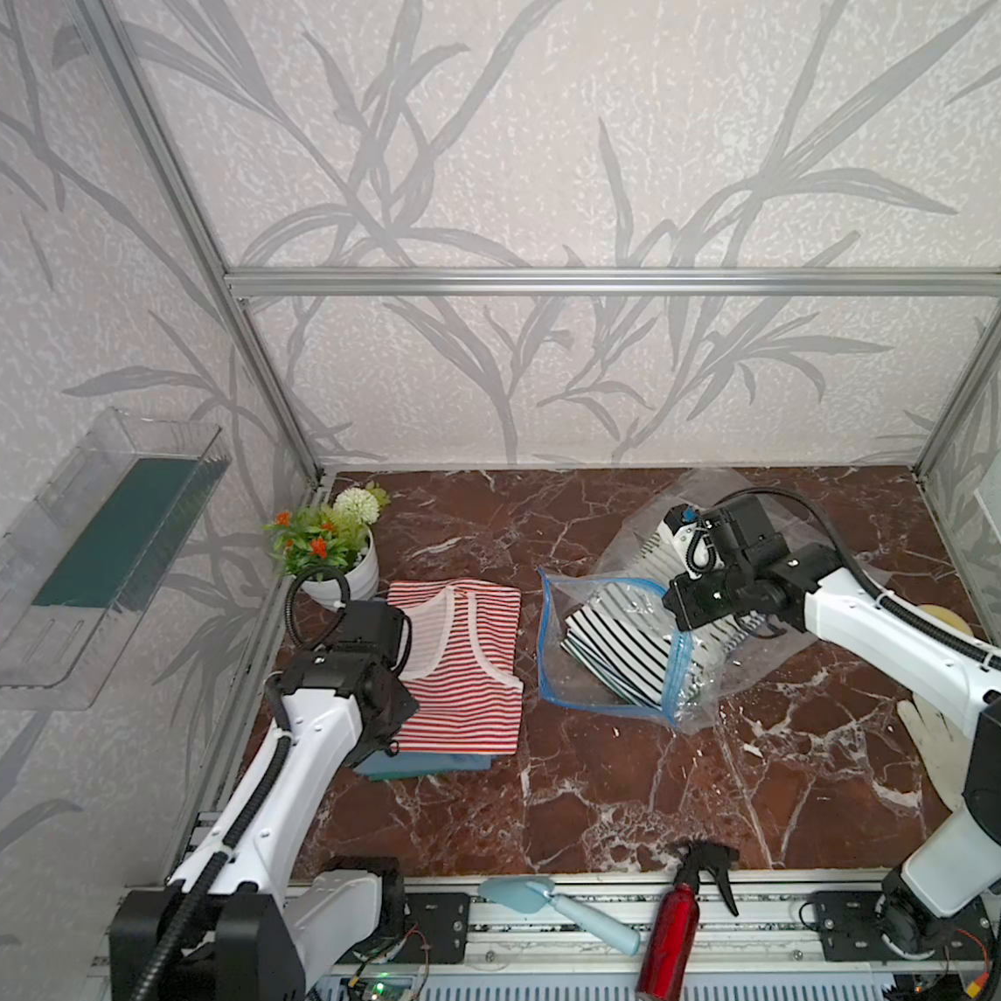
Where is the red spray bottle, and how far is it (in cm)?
(674, 908), 73.9 cm
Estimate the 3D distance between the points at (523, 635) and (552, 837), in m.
0.300
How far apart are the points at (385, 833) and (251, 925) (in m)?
0.466
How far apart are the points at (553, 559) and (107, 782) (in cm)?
65.7
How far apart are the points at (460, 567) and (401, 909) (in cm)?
52.5
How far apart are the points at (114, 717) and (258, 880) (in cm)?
50.4
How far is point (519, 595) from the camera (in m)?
1.037
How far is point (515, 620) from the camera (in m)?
1.010
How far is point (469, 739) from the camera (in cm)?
85.4
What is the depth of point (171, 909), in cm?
39.3
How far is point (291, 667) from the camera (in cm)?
58.4
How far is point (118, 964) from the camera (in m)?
0.389
